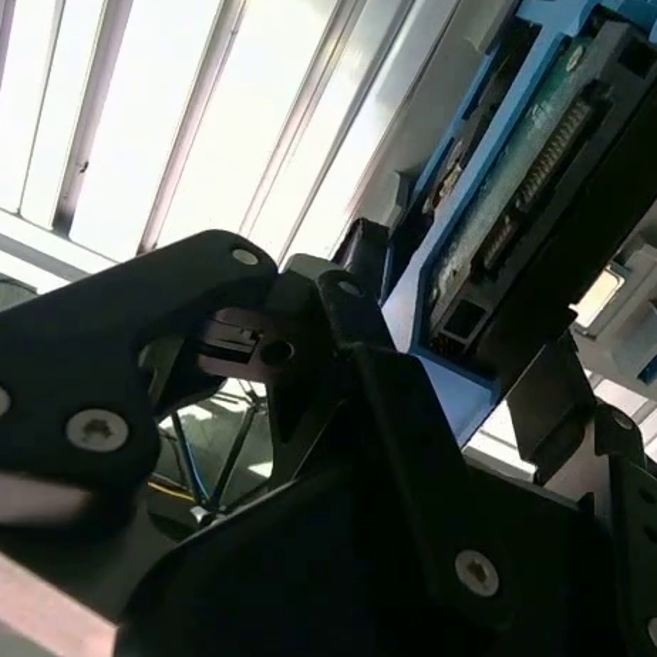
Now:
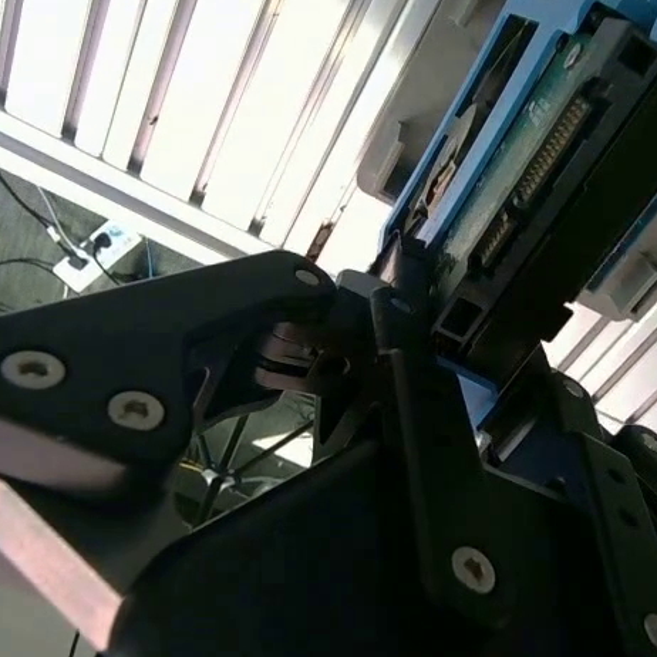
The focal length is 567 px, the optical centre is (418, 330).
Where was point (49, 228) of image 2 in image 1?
hidden
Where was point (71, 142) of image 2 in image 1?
out of view
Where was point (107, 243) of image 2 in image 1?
hidden
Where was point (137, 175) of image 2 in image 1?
[65, 235]
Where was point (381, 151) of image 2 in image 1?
[376, 206]
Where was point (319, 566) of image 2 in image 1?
on the gripper
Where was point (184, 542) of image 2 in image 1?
on the gripper
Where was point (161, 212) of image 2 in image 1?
hidden
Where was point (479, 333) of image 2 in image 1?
moved
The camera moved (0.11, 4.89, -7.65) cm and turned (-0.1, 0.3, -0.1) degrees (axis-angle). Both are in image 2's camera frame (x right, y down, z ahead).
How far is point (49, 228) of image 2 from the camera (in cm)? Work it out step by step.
Match in image 1: hidden, so can't triangulate
Depth ≈ 125.4 cm
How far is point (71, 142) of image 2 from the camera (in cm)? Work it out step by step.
Match in image 1: out of view, so can't triangulate
Depth ≈ 34.0 cm
